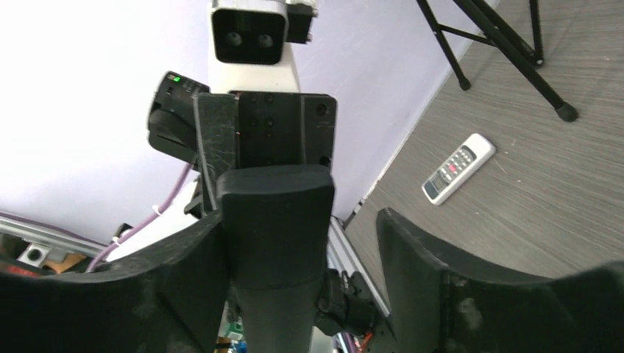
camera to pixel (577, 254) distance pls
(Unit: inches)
About 13.8 in
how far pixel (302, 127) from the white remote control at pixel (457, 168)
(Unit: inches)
About 16.4 in
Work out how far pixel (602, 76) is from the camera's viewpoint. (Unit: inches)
About 16.0 in
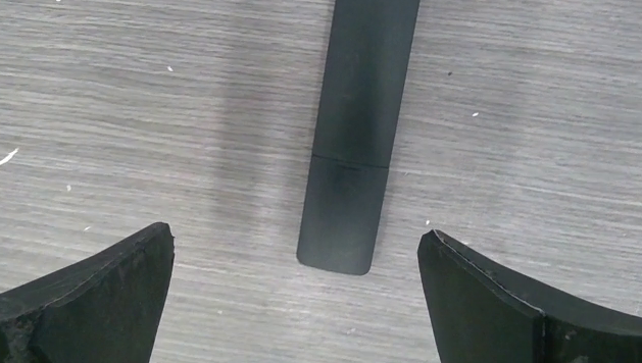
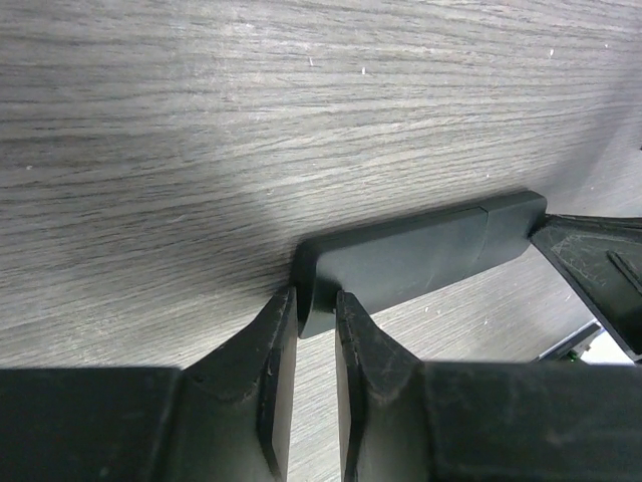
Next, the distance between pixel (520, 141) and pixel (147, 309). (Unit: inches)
About 6.7 in
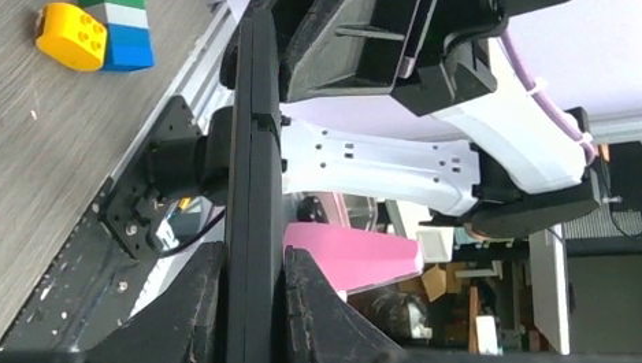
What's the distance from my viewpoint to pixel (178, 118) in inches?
About 26.0 in
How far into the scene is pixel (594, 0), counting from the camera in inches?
About 28.9 in
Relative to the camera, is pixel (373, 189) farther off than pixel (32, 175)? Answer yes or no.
Yes
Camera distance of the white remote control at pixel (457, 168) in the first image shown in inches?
About 20.8 in
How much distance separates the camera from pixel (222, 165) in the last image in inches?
About 21.2 in
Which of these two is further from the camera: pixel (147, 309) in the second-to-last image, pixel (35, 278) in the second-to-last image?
Pixel (147, 309) in the second-to-last image
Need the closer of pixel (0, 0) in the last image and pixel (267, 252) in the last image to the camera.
Pixel (267, 252) in the last image
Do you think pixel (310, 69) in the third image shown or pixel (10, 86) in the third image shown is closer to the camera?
Pixel (10, 86) in the third image shown
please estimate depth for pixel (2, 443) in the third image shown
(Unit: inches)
About 1.2 in
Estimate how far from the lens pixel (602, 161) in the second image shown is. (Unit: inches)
About 8.5 in
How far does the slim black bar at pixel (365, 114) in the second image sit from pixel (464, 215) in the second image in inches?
About 2.8 in
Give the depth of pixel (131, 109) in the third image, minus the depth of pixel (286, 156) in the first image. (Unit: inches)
-4.3 in
